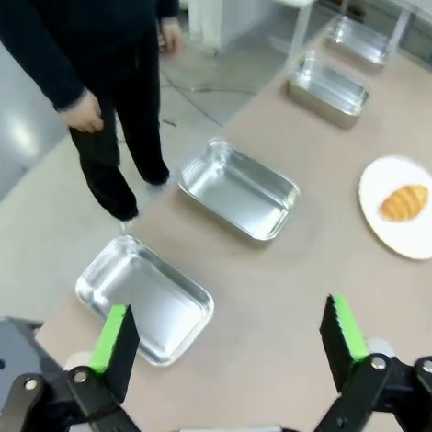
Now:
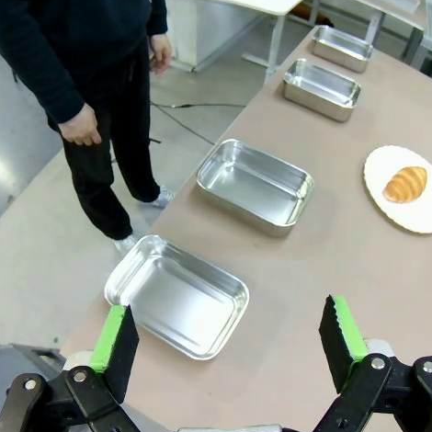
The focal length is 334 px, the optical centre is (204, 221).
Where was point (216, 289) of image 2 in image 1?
[186, 295]
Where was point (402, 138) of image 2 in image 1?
[409, 151]
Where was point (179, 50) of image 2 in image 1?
[204, 30]
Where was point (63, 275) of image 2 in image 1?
[68, 250]
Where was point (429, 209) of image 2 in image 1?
[425, 231]
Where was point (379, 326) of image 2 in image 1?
hidden
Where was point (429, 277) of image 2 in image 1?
[413, 304]
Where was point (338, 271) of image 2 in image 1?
[315, 289]
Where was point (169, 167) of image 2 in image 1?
[182, 151]
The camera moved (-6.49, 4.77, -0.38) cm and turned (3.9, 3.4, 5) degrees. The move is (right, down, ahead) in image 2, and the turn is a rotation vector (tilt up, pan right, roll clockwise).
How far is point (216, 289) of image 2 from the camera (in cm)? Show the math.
In image 1: (186, 295)
Lens distortion: small
Corrected for the turn = (186, 295) rotated by (-3.9, -3.4, -5) degrees = (173, 322)
Shift in x = 173 - 216 = -43 px
Pixels from centre = 173 - 204 = -31 px
Depth = (focal length * move right - pixels from centre * move ahead) / shift = (334 * (-6.49) - (-31) * (-0.38)) / (-43) = (-2167.66 - 11.78) / (-43) = -2179.44 / (-43) = 50.7 cm
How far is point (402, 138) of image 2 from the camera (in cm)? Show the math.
In image 1: (409, 151)
Lens distortion: too large to triangulate
Estimated depth ~ 70.3 cm
